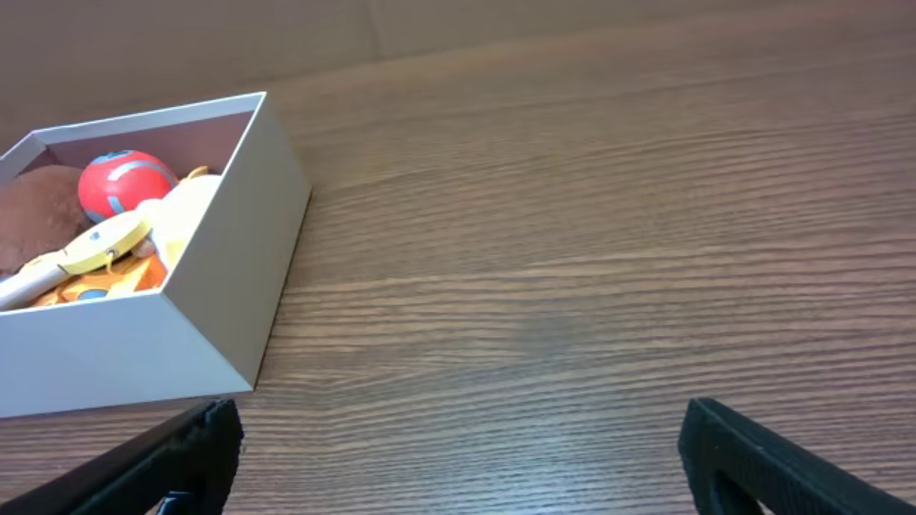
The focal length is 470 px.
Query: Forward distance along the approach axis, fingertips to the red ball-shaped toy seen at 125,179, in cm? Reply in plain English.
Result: In the gripper's forward direction, the gap from the tips to the red ball-shaped toy seen at 125,179 measures 22.4 cm.
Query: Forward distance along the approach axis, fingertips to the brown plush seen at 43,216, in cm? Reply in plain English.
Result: In the gripper's forward direction, the gap from the tips to the brown plush seen at 43,216 measures 20.3 cm.
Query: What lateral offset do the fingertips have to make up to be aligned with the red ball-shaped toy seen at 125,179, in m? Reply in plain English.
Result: Centering the tool tip on the red ball-shaped toy seen at 125,179 calls for a sideways translation of 0.219 m to the left.
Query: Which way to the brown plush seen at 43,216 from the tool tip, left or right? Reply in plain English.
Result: The brown plush seen at 43,216 is positioned to the gripper's left.
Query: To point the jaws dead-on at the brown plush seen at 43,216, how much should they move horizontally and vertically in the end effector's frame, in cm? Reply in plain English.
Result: To line the gripper up with the brown plush seen at 43,216 in its own frame, it should move 26.3 cm to the left and 2.8 cm down.
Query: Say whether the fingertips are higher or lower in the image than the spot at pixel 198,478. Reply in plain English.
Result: In the image, the fingertips appear higher than the spot at pixel 198,478.
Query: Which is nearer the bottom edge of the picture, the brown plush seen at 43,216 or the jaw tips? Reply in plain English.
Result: The jaw tips are closer to the bottom edge than the brown plush seen at 43,216.
